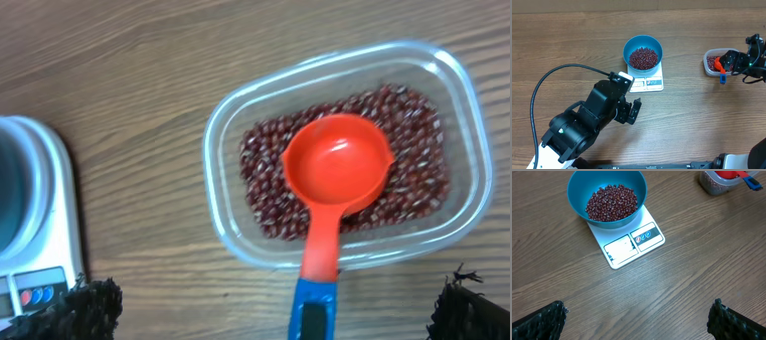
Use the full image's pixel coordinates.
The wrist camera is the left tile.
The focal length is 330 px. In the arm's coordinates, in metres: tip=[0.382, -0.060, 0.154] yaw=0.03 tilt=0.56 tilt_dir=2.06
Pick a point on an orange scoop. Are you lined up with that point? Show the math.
Orange scoop: at (336, 166)
Going straight down, the gripper lands at: (323, 255)
Gap right in the image ≈ 0.002 m
Gap up in the image ≈ 0.053 m
Image right, in the arm's axes = (cos(yaw), sin(yaw)) = (cos(0.03), sin(0.03)) = (1.000, 0.030)
Image up, in the arm's axes = (-sin(yaw), cos(yaw)) = (-0.030, 1.000)
Move = gap right × image right + gap up × image up = 0.002 × (1.000, 0.030) + 0.053 × (-0.030, 1.000) = (0.000, 0.053) m
Target = tip + move = (0.382, -0.060) + (0.000, 0.053) = (0.382, -0.007) m
Distance to move = √(0.000² + 0.053²) = 0.053 m
Lined up (within 0.02 m)? 0.053 ≥ 0.02, so no
